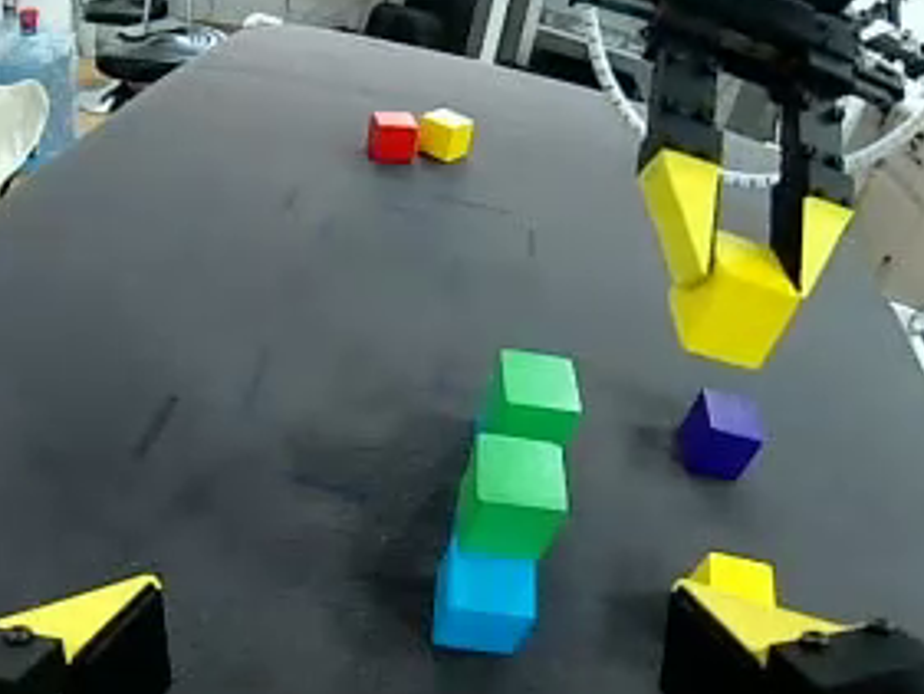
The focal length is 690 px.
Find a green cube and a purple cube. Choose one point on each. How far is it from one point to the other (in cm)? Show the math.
Green cube: at (508, 518), depth ≈ 21.8 cm
Purple cube: at (721, 429), depth ≈ 30.5 cm
Difference across the image ≈ 11.7 cm
Depth difference = 30.5 - 21.8 = 8.7 cm
Distance = sqrt(difference across the image^2 + depth difference^2) = sqrt(11.7^2 + 8.7^2) = 14.6 cm
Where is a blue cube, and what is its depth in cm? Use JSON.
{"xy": [488, 593], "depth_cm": 22.0}
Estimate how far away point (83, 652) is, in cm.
7.7
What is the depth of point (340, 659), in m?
0.223
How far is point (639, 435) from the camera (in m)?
0.338
